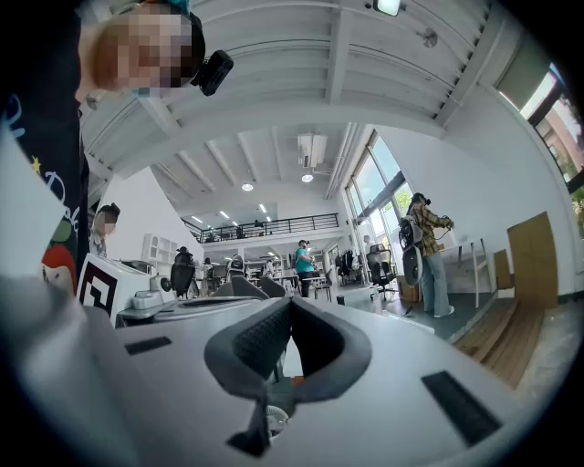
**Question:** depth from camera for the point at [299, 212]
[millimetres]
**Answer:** It's 7093 millimetres away.

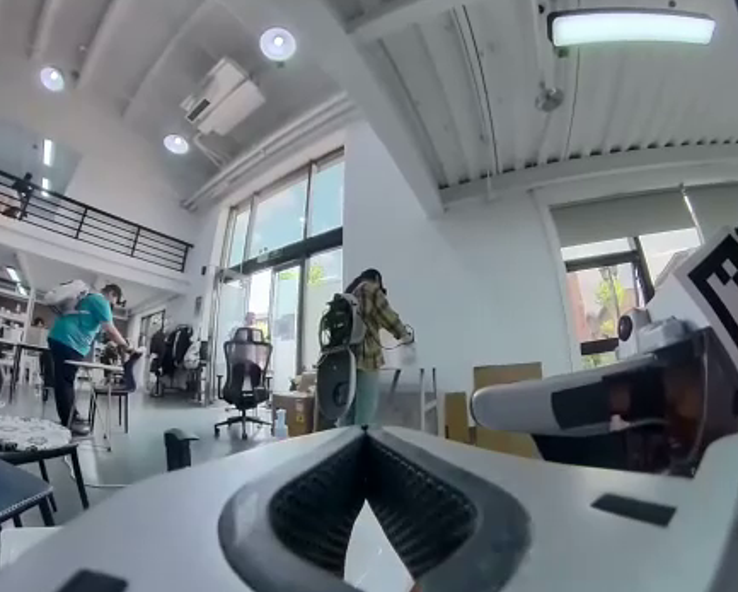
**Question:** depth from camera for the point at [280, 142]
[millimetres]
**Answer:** It's 4155 millimetres away.

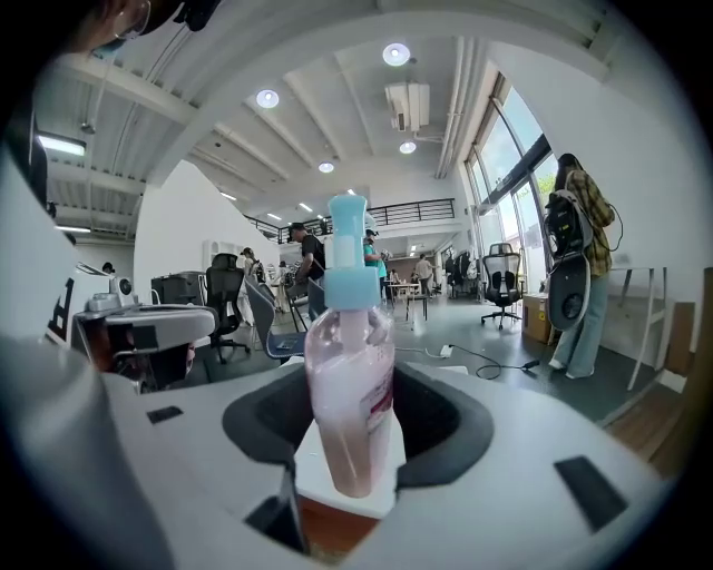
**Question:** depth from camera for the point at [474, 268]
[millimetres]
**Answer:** It's 3922 millimetres away.

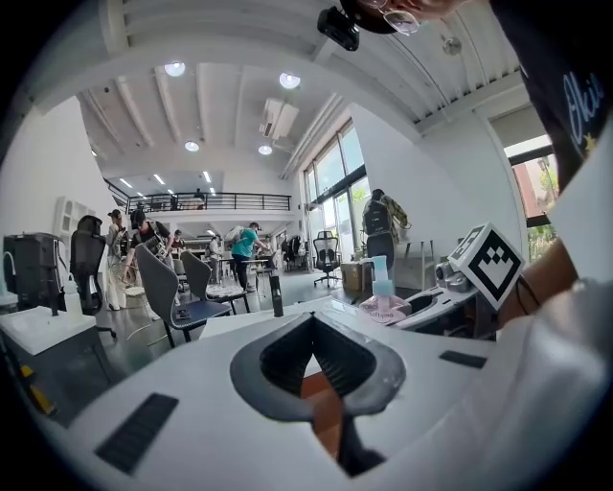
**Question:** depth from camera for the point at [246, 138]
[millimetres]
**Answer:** It's 5061 millimetres away.

